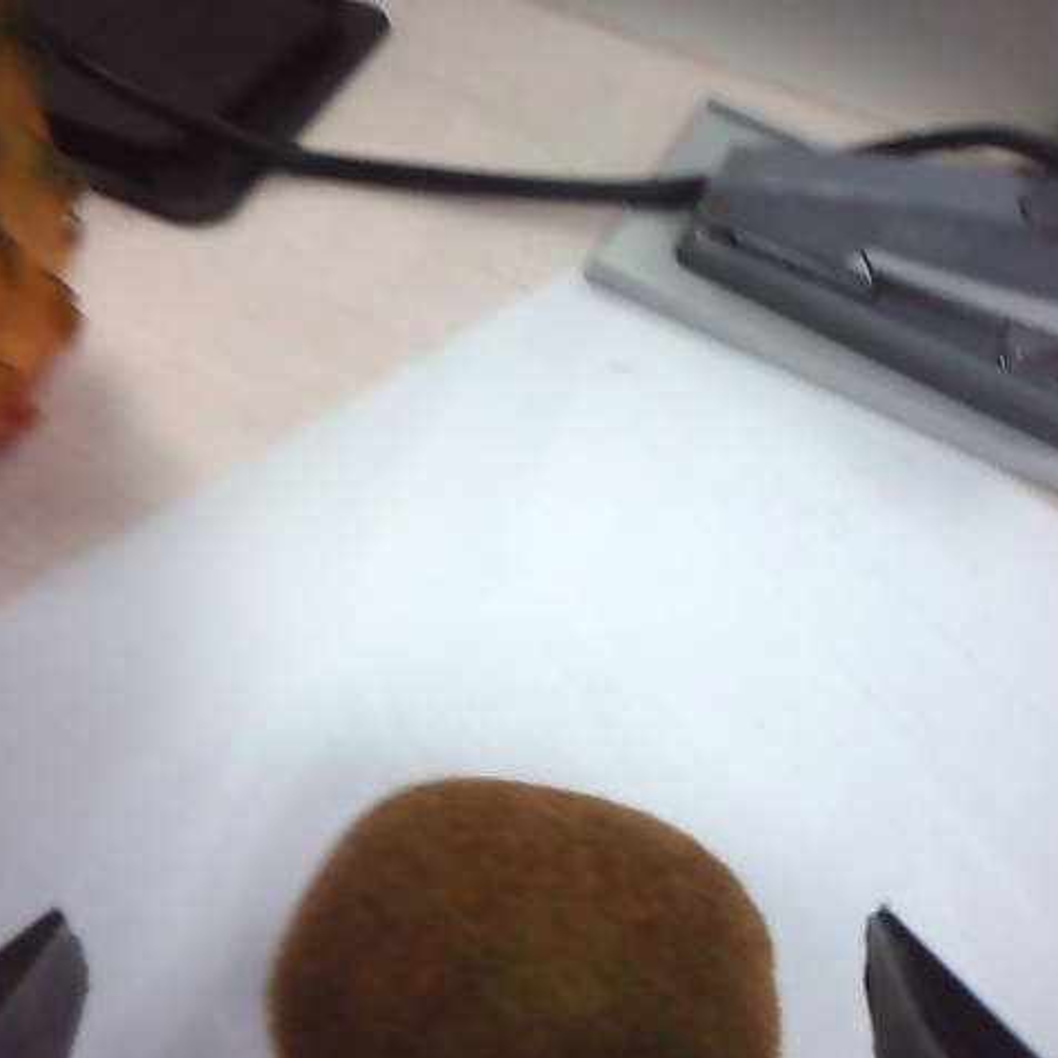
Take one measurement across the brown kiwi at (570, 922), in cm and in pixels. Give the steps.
True span ~ 6.4 cm
Endpoints: (292, 922), (763, 922)
Span in pixels = 763 - 292 = 471 px
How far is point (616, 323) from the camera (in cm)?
26.3
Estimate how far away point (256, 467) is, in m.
0.220
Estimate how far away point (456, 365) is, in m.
0.246
